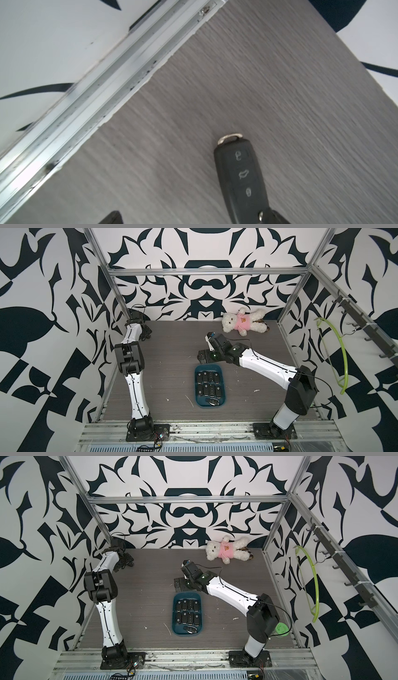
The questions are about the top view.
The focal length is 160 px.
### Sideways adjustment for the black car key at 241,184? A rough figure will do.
right: 4 centimeters

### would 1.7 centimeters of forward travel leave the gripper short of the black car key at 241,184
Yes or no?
yes

